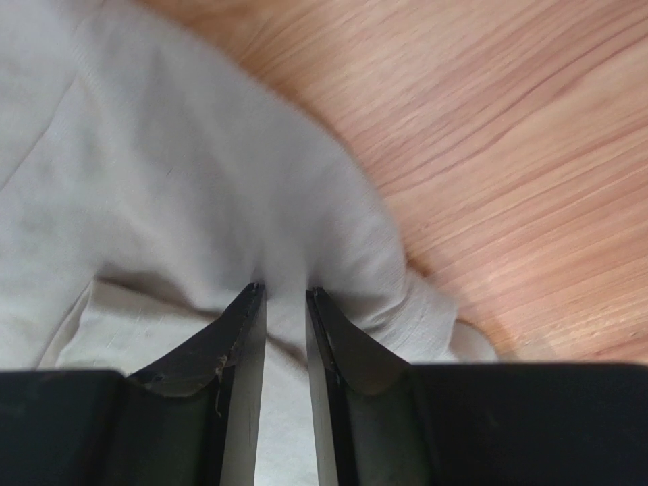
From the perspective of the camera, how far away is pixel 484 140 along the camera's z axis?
0.13 m

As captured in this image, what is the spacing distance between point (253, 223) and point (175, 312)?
0.154 feet

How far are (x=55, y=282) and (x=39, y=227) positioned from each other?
0.89 inches

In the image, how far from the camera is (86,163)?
0.12 m

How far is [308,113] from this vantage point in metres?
0.12

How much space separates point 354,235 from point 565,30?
7.5 cm

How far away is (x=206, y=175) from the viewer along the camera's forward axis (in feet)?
0.40

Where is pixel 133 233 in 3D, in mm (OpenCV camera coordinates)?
(-60, -3, 133)

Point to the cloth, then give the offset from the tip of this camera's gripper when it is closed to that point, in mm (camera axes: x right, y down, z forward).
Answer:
(61, 152), offset (-59, -42, -34)

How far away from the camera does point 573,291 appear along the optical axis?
0.547 ft

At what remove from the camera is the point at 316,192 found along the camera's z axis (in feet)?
0.42

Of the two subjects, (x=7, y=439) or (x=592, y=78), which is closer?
(x=7, y=439)

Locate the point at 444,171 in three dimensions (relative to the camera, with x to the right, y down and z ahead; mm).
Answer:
(35, -21, 131)

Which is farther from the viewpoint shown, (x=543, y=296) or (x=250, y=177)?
(x=543, y=296)

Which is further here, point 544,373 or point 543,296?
point 543,296

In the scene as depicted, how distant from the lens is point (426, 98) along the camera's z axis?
0.12m

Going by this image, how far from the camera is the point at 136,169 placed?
118mm
